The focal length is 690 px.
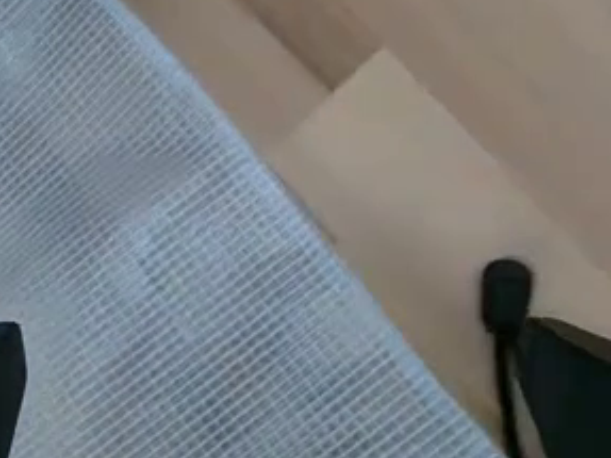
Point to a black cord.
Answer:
(507, 350)

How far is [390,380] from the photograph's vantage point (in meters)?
0.178

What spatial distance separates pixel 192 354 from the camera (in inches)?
7.21

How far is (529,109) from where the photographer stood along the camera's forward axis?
185 millimetres

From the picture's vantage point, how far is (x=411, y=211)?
7.34 inches

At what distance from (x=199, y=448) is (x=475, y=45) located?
12.8 cm

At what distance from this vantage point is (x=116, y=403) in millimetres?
184

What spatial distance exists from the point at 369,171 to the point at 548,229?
4.7 centimetres

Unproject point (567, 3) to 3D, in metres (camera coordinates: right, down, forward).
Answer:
(0.066, -0.058, 0.186)

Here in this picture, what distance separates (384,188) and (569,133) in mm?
48

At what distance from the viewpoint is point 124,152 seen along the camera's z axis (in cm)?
19.2

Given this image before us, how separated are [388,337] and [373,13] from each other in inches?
3.41

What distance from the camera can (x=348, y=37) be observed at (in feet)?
0.627

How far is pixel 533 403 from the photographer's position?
0.361 feet

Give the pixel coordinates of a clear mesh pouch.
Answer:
(113, 318)

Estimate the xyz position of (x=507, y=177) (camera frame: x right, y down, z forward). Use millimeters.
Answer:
(51, -13, 184)
